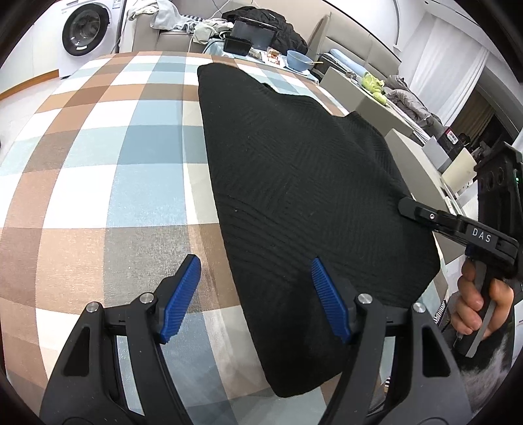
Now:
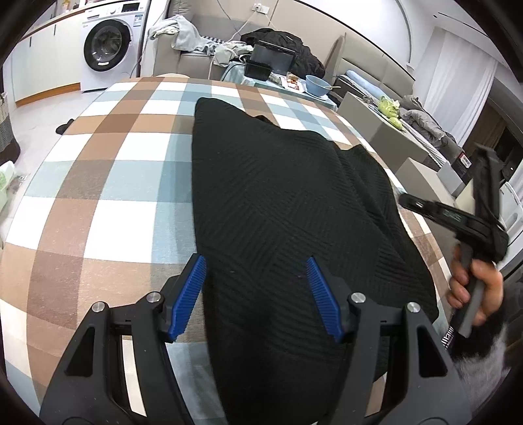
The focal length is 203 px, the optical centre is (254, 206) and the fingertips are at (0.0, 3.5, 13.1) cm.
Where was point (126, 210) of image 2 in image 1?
[85, 175]
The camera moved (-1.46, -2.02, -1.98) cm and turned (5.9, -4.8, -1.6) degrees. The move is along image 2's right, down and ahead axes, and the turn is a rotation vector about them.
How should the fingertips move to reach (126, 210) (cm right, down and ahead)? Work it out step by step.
Same point in image 1: (85, 175)
Lens distortion: too large to triangulate
Depth by eye ~ 16.5 cm
Right of the camera ~ -12.2 cm
Down from the camera ~ 0.3 cm
From the fingertips = (right, down, depth) - fingertips = (-12.2, 0.3, 16.5) - (0.0, 3.5, 13.1) = (-12.2, -3.2, 3.4) cm
Would the fingertips close on that exact spot? no
